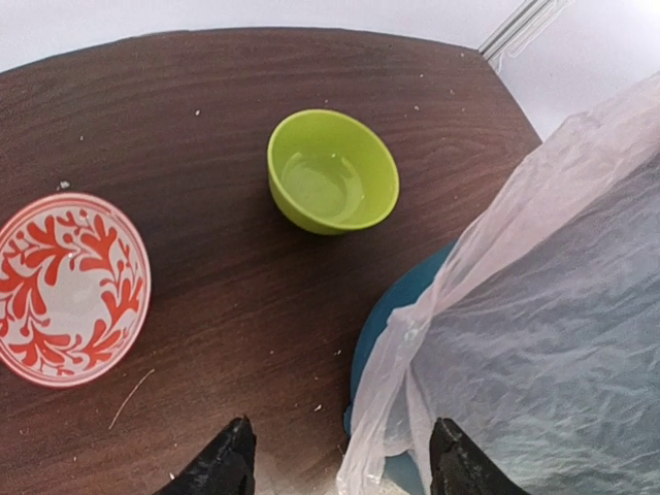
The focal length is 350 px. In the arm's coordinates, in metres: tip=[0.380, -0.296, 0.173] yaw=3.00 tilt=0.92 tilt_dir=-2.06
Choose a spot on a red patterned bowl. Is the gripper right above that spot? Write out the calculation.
Red patterned bowl: at (74, 263)
Where the gripper would land: (251, 415)
Error right in the image ≈ -0.141 m
Error up in the image ≈ 0.084 m
Image right, in the arm's axes = (cos(yaw), sin(yaw)) = (cos(3.00), sin(3.00)) = (-0.990, 0.141)
Image up, in the arm's axes = (-sin(yaw), cos(yaw)) = (-0.141, -0.990)
Move = error right · image right + error up · image up = -0.141 · (-0.990, 0.141) + 0.084 · (-0.141, -0.990) = (0.128, -0.103) m
New position = tip + move = (0.380, -0.296) + (0.128, -0.103) = (0.508, -0.399) m
Length of the move = √(0.128² + (-0.103)²) = 0.164 m
Lined up (within 0.02 m)? 0.164 ≥ 0.02, so no
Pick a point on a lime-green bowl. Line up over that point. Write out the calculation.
Lime-green bowl: at (333, 175)
Where the gripper would land: (251, 415)
Error right in the image ≈ 0.052 m
Error up in the image ≈ 0.207 m
Image right, in the arm's axes = (cos(yaw), sin(yaw)) = (cos(3.00), sin(3.00)) = (-0.990, 0.141)
Image up, in the arm's axes = (-sin(yaw), cos(yaw)) = (-0.141, -0.990)
Move = error right · image right + error up · image up = 0.052 · (-0.990, 0.141) + 0.207 · (-0.141, -0.990) = (-0.081, -0.198) m
New position = tip + move = (0.380, -0.296) + (-0.081, -0.198) = (0.299, -0.494) m
Length of the move = √((-0.081)² + (-0.198)²) = 0.214 m
Lined up already (within 0.02 m)? 0.214 ≥ 0.02, so no
